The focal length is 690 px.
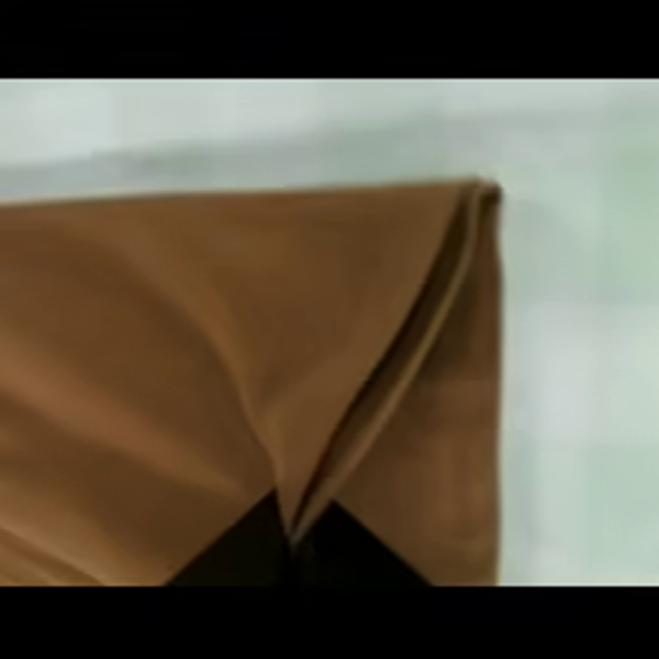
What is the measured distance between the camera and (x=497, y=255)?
19.8 cm

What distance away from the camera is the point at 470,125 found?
192 mm

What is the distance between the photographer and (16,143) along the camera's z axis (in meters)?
0.263

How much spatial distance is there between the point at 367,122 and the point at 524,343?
3.07 inches

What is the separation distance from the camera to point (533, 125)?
0.606 ft

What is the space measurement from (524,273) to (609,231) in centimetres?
2.4

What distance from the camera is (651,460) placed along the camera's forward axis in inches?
7.83

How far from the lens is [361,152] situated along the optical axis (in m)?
0.207

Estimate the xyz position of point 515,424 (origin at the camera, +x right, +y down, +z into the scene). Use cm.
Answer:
(5.6, 2.9, 21.3)

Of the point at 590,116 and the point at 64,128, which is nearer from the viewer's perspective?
the point at 590,116

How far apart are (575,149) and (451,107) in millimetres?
34

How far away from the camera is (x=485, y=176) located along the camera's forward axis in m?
0.194

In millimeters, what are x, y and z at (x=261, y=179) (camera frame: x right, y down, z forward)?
(-22, -48, 224)

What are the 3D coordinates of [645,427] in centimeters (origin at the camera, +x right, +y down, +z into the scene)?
(8.8, 2.8, 19.8)

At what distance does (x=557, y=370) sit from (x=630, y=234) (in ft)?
0.138

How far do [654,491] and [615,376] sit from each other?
0.036 metres

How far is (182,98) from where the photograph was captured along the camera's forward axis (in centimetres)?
22.8

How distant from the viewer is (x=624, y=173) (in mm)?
179

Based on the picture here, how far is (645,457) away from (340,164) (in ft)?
0.398
